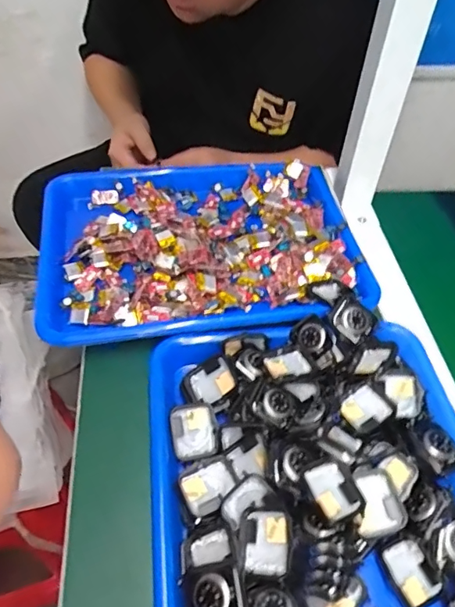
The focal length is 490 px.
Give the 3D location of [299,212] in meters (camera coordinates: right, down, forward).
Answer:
(0.086, -0.108, 0.585)

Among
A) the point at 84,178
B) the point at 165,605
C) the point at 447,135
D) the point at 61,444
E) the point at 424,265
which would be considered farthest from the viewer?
the point at 447,135

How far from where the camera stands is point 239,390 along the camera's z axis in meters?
0.411

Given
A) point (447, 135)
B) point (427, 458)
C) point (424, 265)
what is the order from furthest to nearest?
point (447, 135) → point (424, 265) → point (427, 458)

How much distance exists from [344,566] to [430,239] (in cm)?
55.4

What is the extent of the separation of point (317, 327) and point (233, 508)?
0.560ft

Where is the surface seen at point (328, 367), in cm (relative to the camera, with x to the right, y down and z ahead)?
(8.6, 5.5, 42.1)

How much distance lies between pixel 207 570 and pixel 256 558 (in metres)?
0.035

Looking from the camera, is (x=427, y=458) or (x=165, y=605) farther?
(x=427, y=458)

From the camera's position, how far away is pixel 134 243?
0.513m

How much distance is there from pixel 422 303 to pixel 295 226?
370mm

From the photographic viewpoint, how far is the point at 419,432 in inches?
15.08

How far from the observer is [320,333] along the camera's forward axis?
1.419 feet

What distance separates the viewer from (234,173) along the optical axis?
609mm

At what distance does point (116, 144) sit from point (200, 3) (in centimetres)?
24.4

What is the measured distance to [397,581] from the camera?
13.39 inches

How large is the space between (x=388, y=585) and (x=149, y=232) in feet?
1.242

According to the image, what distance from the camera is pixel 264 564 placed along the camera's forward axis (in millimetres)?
325

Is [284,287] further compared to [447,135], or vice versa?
[447,135]

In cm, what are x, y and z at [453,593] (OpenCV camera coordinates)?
(15.0, 19.3, 32.8)

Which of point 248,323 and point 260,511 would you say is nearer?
point 260,511

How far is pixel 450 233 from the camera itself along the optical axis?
74.4cm

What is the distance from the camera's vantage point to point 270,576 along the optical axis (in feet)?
1.045
